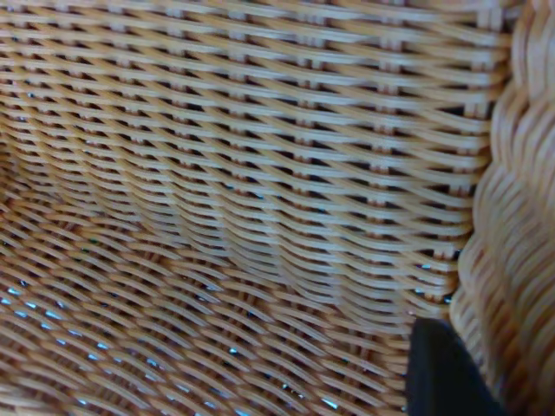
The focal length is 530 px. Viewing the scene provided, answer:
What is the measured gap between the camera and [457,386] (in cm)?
9.4

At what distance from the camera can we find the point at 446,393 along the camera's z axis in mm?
92

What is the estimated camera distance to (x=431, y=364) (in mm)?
103

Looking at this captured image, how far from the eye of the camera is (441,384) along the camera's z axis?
0.311 ft
